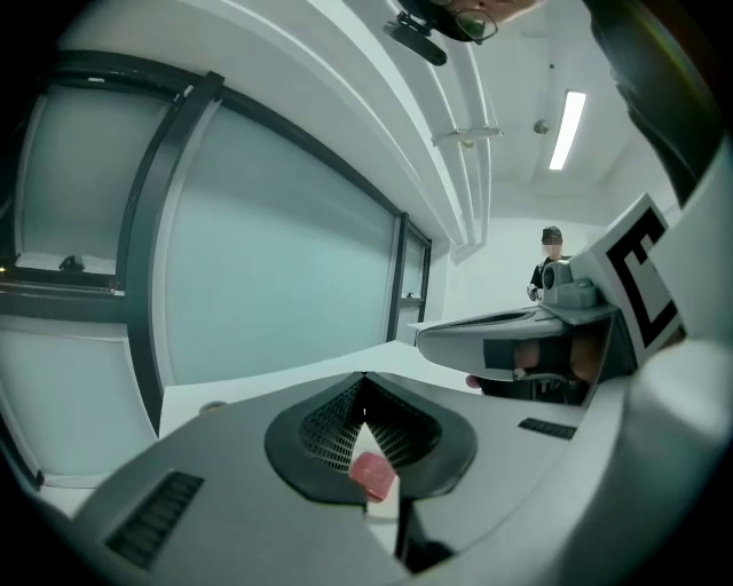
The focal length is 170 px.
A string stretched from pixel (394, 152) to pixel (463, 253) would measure 2233 millimetres.
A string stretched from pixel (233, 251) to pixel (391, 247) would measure 1134 millimetres.
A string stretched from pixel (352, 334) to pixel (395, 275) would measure 607 millimetres.
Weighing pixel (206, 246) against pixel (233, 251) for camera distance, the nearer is pixel (206, 246).
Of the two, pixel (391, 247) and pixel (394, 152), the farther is pixel (391, 247).
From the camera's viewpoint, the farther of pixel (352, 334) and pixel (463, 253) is pixel (463, 253).
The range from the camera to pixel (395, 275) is 1413 millimetres.
